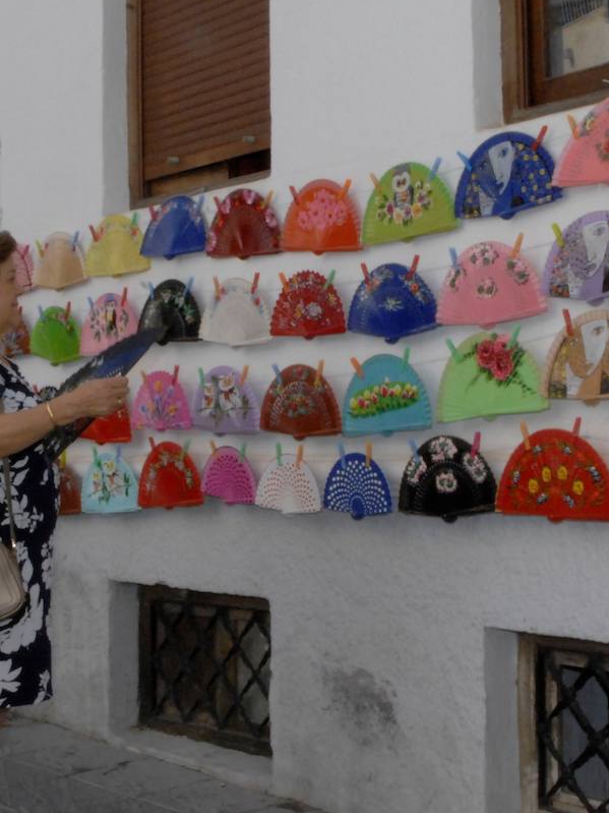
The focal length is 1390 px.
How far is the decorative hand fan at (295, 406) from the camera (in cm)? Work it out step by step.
Edges: (260, 413), (340, 413)
Real span ≈ 25.6 cm
Span in the image = 340 - 260 = 80 px
Depth = focal length × real span / span in the image = 1390 × 25.6 / 80 = 444.8 cm
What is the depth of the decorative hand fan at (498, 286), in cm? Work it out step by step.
Edges: (438, 297), (546, 297)
Real span ≈ 30.0 cm
Span in the image = 546 - 438 = 108 px
Depth = focal length × real span / span in the image = 1390 × 30.0 / 108 = 386.1 cm
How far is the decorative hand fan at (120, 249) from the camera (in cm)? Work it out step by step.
Edges: (84, 260), (149, 260)
Real span ≈ 24.7 cm
Span in the image = 149 - 84 = 65 px
Depth = focal length × real span / span in the image = 1390 × 24.7 / 65 = 528.2 cm
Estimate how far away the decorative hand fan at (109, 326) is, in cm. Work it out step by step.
Edges: (80, 342), (137, 310)
Real span ≈ 24.9 cm
Span in the image = √((137 - 80)² + (342 - 310)²) = 65 px
Depth = focal length × real span / span in the image = 1390 × 24.9 / 65 = 532.5 cm
